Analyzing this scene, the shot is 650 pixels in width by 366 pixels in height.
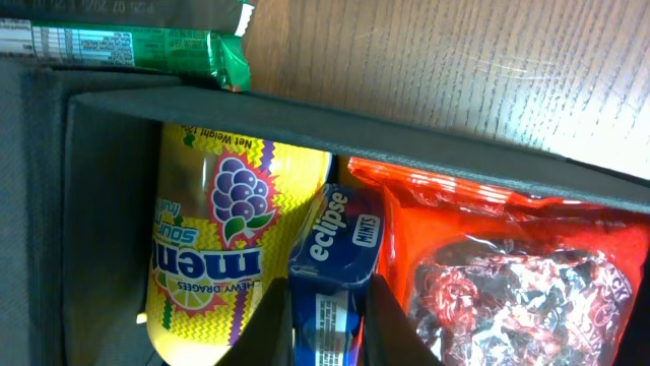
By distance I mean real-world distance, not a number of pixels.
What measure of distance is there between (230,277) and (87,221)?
4.1 cm

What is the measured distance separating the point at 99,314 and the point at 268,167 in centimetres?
6.3

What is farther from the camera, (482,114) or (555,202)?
(482,114)

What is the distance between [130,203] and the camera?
0.10 meters

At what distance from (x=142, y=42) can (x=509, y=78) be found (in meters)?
0.15

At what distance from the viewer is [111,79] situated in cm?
8.0

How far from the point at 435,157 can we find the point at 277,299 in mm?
53

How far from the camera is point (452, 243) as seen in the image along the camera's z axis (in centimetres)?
10.9

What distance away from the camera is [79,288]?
82mm

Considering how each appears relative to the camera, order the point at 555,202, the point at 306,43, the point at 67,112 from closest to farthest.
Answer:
1. the point at 67,112
2. the point at 555,202
3. the point at 306,43

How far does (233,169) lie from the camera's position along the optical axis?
0.09m

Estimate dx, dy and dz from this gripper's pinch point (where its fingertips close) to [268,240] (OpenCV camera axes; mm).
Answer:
(-16, -17, 7)

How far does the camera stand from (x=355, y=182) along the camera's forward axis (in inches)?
4.57

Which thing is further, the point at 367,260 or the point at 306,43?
the point at 306,43

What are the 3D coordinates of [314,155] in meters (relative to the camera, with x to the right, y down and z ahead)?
(-0.002, -0.008, 0.104)

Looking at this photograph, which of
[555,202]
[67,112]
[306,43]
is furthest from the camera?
[306,43]

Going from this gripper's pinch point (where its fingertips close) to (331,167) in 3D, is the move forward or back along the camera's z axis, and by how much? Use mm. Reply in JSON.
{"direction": "forward", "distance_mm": 19}

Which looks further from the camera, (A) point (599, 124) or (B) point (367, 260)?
(A) point (599, 124)

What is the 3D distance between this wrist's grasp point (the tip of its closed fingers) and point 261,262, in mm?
22

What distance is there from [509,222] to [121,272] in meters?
0.13

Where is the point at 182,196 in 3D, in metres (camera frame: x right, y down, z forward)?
(-0.041, 0.005, 0.097)

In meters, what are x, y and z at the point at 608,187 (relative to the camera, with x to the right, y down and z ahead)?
(0.084, 0.002, 0.095)

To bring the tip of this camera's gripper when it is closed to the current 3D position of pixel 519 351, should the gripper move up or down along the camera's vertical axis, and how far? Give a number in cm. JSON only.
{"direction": "down", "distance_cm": 2.2}

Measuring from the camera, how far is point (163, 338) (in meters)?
0.11

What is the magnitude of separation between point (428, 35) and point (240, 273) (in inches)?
4.81

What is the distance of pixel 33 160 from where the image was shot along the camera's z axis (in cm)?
6.8

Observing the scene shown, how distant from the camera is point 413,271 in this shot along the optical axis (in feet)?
0.36
